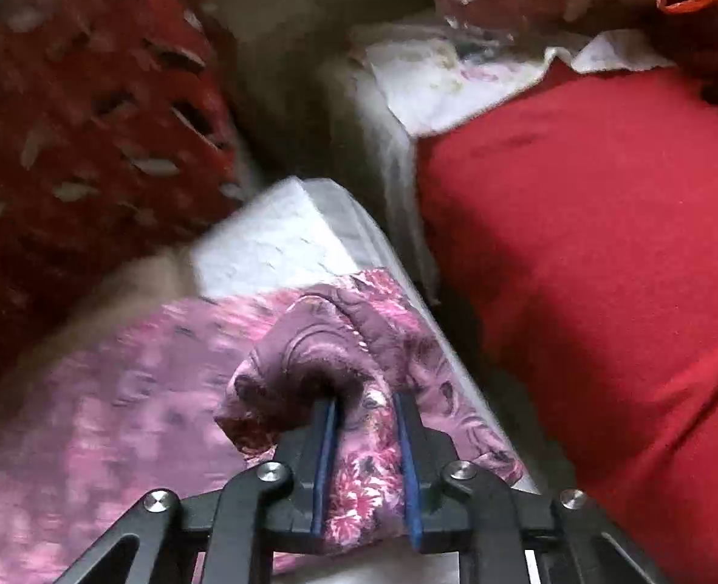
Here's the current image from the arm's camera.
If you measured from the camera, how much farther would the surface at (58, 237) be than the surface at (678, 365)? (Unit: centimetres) about 15.5cm
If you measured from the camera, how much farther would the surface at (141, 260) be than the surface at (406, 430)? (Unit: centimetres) about 16.7cm
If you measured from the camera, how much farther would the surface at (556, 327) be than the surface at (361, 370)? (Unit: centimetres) about 7.7cm
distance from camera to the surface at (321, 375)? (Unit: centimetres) about 11.3cm
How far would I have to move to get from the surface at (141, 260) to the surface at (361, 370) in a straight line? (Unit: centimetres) about 23.4cm
